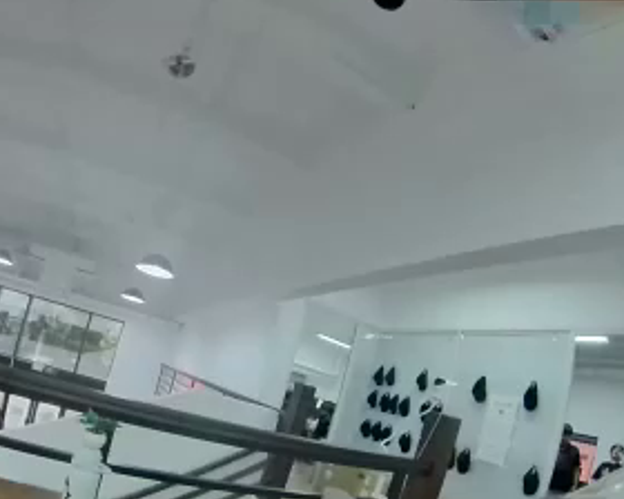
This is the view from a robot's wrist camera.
1. the depth at the surface at (250,203)?
1) 4.4 m
2) 8.8 m
3) 1.1 m
4) 2.2 m
1
2. Camera distance of the surface at (424,177)?
1) 4.2 m
2) 2.6 m
2
3. By what amount is the surface at (288,330) deeper than the surface at (90,63)?
1) 1.3 m
2) 2.2 m
1
